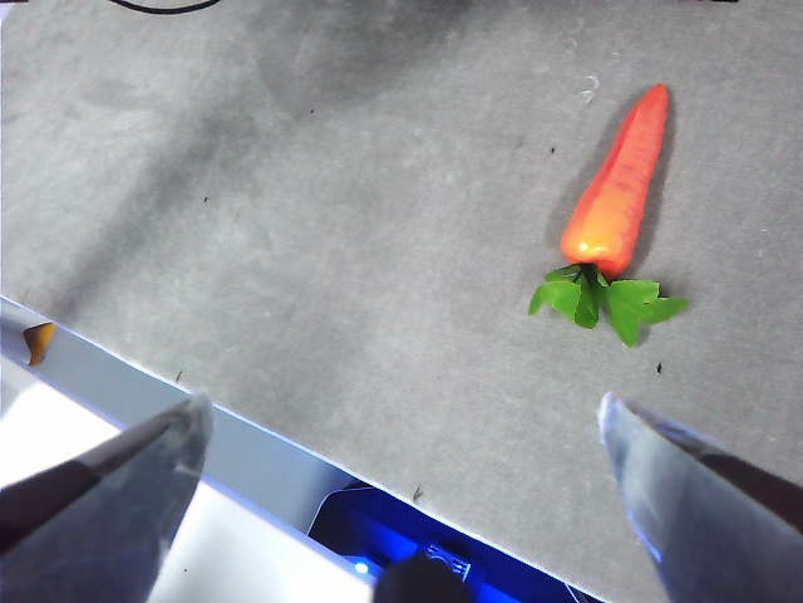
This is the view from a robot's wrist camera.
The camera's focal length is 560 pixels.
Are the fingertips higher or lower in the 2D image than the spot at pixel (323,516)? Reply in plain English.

The fingertips are higher in the 2D image.

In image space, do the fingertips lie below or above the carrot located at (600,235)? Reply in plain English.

The fingertips appear below the carrot located at (600,235) in the picture.

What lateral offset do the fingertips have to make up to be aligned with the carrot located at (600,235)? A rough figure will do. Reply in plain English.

The lateral shift required before the jaws line up with the carrot located at (600,235) is 4 in right.

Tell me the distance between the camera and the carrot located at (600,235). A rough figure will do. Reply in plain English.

The estimated depth of the carrot located at (600,235) from the camera is 13 in.

